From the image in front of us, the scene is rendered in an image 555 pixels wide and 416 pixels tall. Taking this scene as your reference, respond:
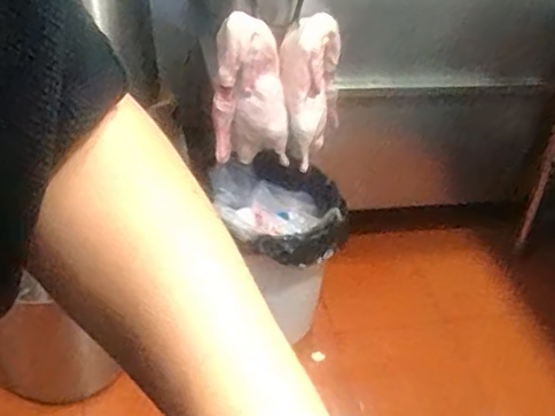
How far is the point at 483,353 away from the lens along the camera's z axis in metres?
1.718

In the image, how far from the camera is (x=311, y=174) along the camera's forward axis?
1672 millimetres

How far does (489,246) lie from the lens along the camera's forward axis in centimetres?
182.8

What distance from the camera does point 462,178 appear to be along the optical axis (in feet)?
5.928

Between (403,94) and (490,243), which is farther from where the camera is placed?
(490,243)

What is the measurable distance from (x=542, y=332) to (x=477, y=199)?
377 mm

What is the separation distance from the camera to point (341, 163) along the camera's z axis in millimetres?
1776

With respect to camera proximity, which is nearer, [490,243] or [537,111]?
[537,111]

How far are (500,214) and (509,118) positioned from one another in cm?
27.9

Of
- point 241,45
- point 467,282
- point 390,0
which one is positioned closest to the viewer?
point 241,45

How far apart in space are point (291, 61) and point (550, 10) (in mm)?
579

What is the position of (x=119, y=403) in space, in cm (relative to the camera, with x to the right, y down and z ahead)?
(-33.9, 42.0, 150.4)

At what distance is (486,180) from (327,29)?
2.202 feet

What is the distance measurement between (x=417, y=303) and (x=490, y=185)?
36.8cm

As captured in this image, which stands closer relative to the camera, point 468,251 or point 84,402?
point 84,402

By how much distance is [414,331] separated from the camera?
179.8 centimetres

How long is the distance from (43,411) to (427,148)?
3.607 feet

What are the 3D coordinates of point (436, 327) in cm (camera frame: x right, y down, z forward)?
(41.1, 30.5, 178.5)

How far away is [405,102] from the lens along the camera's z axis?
1647 millimetres

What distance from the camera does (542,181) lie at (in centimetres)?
173.2

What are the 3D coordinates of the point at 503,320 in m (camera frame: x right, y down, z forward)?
(0.570, 0.280, 1.735)

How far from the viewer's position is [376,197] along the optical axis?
1889mm

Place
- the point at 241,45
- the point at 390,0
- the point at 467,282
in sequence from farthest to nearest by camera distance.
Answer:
the point at 467,282 → the point at 390,0 → the point at 241,45
